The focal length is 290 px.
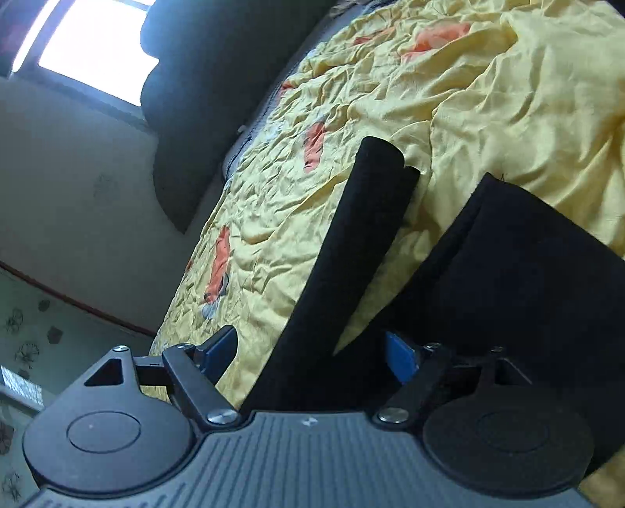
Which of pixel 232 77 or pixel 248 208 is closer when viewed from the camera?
pixel 248 208

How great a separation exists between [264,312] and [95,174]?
1470 millimetres

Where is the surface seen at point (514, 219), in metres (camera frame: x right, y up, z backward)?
(0.087, 0.018, -0.102)

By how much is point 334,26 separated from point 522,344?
111.5cm

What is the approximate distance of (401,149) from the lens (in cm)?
17.9

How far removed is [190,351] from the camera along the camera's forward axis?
0.306ft

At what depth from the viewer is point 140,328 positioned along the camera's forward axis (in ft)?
5.255

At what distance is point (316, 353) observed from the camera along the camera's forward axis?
138 mm

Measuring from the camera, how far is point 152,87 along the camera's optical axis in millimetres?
1029

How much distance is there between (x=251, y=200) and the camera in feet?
1.503

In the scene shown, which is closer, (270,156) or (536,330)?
(536,330)

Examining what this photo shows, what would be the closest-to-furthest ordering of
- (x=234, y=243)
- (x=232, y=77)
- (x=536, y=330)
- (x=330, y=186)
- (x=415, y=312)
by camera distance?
(x=536, y=330) → (x=415, y=312) → (x=330, y=186) → (x=234, y=243) → (x=232, y=77)

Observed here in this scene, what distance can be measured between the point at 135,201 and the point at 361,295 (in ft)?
4.957

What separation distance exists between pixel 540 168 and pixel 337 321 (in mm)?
122

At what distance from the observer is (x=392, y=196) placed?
0.492 feet

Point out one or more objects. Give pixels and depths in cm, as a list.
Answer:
- pant leg [352,250]: 13.8 cm

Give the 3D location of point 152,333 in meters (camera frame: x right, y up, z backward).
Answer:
(-1.014, -0.456, -1.650)

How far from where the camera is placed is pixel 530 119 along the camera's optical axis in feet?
0.331
